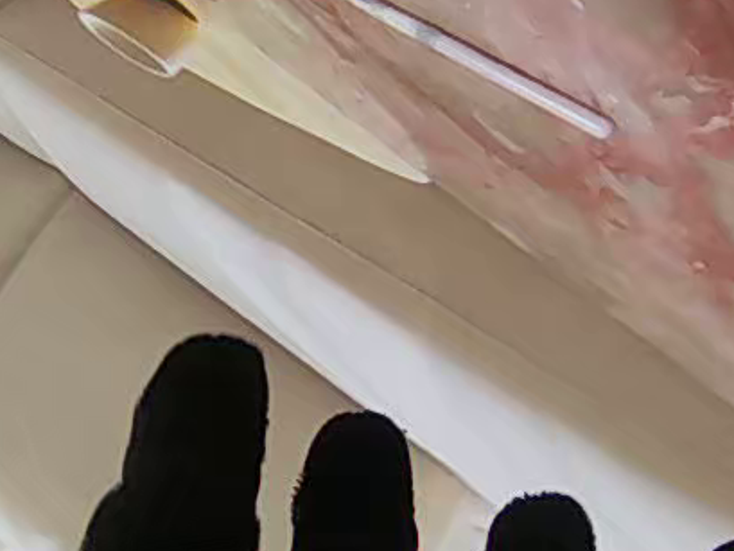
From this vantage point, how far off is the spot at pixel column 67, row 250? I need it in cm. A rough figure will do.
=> 71
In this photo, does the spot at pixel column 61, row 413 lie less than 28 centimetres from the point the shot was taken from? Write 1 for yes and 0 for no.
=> 0
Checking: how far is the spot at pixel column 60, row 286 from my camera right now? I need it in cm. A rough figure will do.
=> 70
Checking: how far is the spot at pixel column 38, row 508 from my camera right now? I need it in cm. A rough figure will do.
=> 62
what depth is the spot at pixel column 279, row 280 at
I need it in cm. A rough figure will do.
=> 66
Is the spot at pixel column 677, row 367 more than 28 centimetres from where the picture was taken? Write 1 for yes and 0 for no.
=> 1
